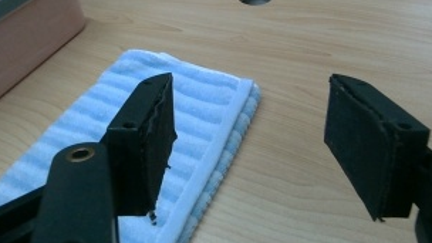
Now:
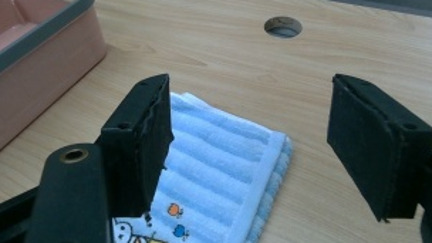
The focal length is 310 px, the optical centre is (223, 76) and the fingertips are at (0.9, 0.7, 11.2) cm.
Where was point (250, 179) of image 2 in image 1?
[219, 120]
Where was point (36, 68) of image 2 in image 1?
[14, 32]
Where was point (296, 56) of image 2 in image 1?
[267, 19]
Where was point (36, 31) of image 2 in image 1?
out of view
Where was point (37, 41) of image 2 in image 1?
[14, 5]
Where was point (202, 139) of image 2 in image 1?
[175, 90]
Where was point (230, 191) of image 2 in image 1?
[201, 130]
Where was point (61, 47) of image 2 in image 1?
[39, 13]
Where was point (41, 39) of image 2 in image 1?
[18, 3]
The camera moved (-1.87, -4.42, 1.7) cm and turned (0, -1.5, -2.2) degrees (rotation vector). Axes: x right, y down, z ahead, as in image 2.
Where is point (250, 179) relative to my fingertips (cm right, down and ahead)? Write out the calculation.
In image 1: (219, 120)
Lens distortion: small
Corrected for the turn = (219, 120) rotated by (0, 1.5, 2.2) degrees = (225, 120)
Shift in y = 120 - 179 = -59 px
Pixels from centre = 120 - 76 = 44 px
Depth = (focal length * move down - pixels from centre * move ahead) / shift = (310 * (-4.42) - 44 * 1.7) / (-59) = (-1370.2 - 74.8) / (-59) = -1445 / (-59) = 24.5 cm
Right of the camera = (x - centre x) * depth / focal length = (250 - 223) * 24.5 / 310 = 2.1 cm
Down from the camera = (y - centre y) * depth / focal length = (179 - 76) * 24.5 / 310 = 8.1 cm
From the fingertips = (right, down, depth) - fingertips = (2.1, 8.1, 24.5) - (0.9, 0.7, 11.2) = (1.2, 7.4, 13.3) cm
Between the fingers? no
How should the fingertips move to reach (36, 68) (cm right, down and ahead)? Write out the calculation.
In image 1: (14, 32)
Lens distortion: small
Corrected for the turn = (14, 32) rotated by (0, 1.5, 2.2) degrees = (27, 25)
Shift in y = 25 - 68 = -43 px
Pixels from centre = 25 - 76 = -51 px
Depth = (focal length * move down - pixels from centre * move ahead) / shift = (310 * (-4.42) - (-51) * 1.7) / (-43) = (-1370.2 - (-86.7)) / (-43) = -1283.5 / (-43) = 29.8 cm
Right of the camera: about -18.2 cm
Down from the camera: about -0.7 cm
From the fingertips = (right, down, depth) - fingertips = (-18.2, -0.7, 29.8) - (0.9, 0.7, 11.2) = (-19.1, -1.4, 18.6) cm
Between the fingers? no
